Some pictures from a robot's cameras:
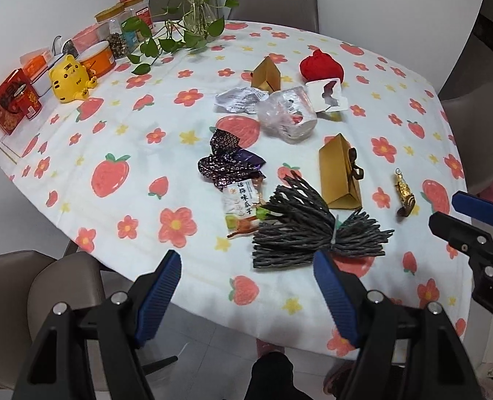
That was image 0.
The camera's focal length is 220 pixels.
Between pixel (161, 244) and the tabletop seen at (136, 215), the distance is 5.9 centimetres.
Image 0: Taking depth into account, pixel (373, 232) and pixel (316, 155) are 15.3 centimetres apart.
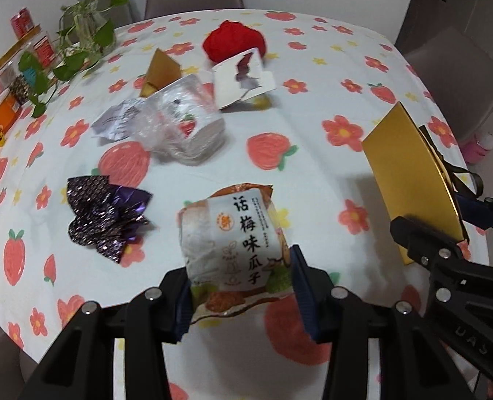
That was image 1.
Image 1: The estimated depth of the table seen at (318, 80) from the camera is 28.7 centimetres.
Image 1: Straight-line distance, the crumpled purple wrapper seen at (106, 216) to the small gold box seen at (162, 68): 20.6 centimetres.
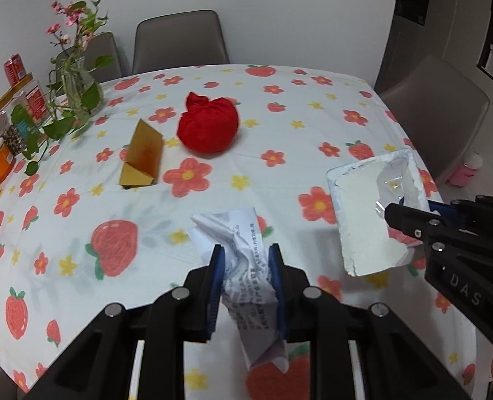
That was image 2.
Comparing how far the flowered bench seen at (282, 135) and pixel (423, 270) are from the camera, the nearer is pixel (423, 270).
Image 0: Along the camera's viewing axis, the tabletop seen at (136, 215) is 28.6 centimetres out.
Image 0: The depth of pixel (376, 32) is 76.9 centimetres.
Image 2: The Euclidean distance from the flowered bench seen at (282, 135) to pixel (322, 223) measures 16.7 centimetres.
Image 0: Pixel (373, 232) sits 22.7 centimetres from the camera.
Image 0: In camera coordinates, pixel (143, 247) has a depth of 26.7 centimetres.
